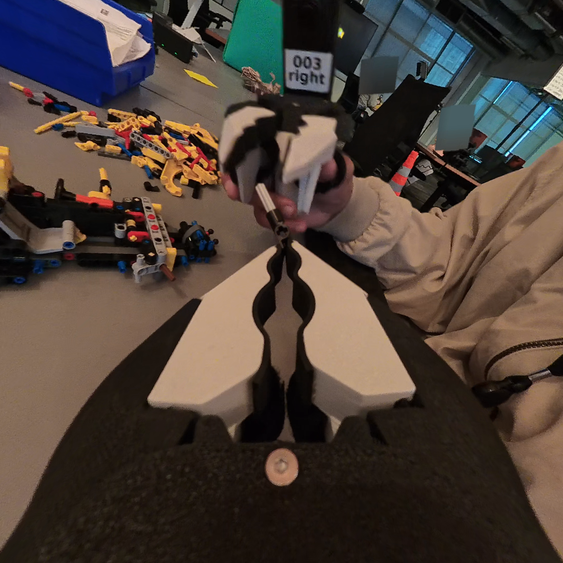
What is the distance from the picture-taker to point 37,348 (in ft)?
0.543

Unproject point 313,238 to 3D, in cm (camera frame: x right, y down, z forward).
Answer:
(4.4, -6.1, 37.8)

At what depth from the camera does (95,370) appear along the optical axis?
170mm

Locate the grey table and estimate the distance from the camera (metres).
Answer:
(44, 353), 0.165 metres

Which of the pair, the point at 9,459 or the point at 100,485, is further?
the point at 9,459

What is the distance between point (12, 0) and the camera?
0.311 metres

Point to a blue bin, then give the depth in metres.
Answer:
[44,35], 0.334 metres

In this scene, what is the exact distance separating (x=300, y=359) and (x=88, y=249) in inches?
8.14

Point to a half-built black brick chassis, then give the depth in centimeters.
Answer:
[62,237], 19.2 centimeters

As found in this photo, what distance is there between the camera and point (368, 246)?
356 mm

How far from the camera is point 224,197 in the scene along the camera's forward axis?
372mm

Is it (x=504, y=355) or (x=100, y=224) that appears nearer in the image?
(x=100, y=224)

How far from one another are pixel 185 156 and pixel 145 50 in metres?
0.284

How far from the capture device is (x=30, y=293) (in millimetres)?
184

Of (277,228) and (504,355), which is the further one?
(504,355)

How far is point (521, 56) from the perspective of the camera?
15.306ft

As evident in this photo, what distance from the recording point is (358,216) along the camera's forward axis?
337 mm

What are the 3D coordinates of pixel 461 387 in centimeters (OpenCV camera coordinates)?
(4.3, 2.5, 6.7)

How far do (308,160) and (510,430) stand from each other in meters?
0.279

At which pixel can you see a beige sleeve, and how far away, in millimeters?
(460,245), 370 millimeters

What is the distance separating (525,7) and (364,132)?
4837mm
